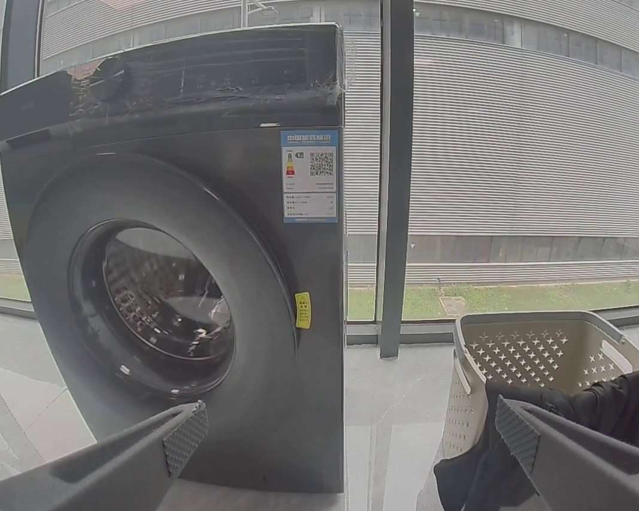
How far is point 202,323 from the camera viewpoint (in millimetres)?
528

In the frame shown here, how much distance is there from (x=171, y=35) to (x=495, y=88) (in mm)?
1107

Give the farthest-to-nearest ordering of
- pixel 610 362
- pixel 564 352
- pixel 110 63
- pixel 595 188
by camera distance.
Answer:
1. pixel 595 188
2. pixel 564 352
3. pixel 610 362
4. pixel 110 63

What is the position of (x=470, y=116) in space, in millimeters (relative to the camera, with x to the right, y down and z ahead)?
(490, -458, 895)

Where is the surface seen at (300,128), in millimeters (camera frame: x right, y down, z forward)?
(-22, -145, 340)

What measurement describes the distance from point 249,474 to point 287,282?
45.4cm

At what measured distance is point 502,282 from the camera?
1080 mm

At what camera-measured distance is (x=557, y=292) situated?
3.530 ft

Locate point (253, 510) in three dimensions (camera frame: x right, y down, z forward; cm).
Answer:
(-14.8, 54.1, 54.5)

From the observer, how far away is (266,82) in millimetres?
319

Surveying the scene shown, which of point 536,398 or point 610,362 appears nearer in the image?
point 536,398

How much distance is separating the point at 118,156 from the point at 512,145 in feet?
3.62

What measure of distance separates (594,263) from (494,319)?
34.64 inches

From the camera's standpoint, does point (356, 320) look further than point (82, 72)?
Yes

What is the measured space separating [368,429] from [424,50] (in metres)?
1.13

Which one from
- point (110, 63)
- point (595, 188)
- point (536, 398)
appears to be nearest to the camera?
point (110, 63)

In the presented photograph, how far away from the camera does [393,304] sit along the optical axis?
0.97 metres

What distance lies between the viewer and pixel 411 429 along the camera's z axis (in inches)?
29.14

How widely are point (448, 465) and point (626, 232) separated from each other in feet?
4.20

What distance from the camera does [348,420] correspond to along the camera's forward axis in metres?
0.79

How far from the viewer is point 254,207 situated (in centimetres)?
37.5

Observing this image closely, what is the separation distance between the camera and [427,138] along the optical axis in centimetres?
93.5

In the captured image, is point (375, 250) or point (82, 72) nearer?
point (82, 72)
